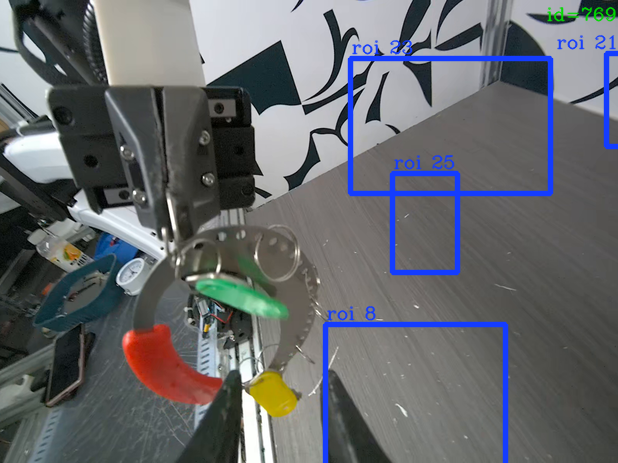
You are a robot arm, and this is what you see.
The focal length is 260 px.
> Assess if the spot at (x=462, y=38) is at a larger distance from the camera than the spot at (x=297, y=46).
yes
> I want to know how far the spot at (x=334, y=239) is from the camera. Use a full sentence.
Along the camera's viewing axis, the spot at (x=334, y=239) is 0.546 m out.
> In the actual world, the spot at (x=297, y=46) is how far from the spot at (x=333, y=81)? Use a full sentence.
The direct distance between the spot at (x=297, y=46) and the spot at (x=333, y=81) works out to 0.114 m.
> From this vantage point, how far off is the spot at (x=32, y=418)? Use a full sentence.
From where the picture was taken, the spot at (x=32, y=418) is about 0.497 m away.
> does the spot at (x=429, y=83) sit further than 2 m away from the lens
no
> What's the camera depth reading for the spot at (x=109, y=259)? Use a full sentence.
Seen from the camera, the spot at (x=109, y=259) lies at a depth of 0.682 m.
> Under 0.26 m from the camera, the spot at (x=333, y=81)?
no
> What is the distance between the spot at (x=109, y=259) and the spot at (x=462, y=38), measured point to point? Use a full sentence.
From the spot at (x=109, y=259) to the spot at (x=462, y=38) it is 1.061 m.
